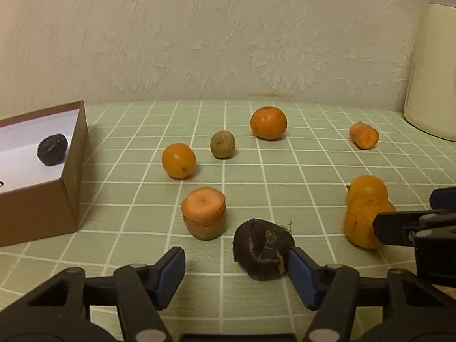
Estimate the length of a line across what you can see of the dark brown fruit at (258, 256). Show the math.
Physical size ≈ 3.5 cm
Edges: (252, 277), (270, 222)
Apparent size = √((270 − 252)² + (277 − 222)²) = 58 px
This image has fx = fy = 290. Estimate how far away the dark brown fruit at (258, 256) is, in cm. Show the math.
Distance from the camera = focal length × physical size ÷ apparent size = 290 × 3.5 ÷ 58 = 17.5 cm
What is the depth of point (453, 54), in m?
0.321
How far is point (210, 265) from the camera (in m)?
0.182
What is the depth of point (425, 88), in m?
0.384
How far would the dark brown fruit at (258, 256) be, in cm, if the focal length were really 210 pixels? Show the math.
Distance from the camera = focal length × physical size ÷ apparent size = 210 × 3.5 ÷ 58 = 12.7 cm
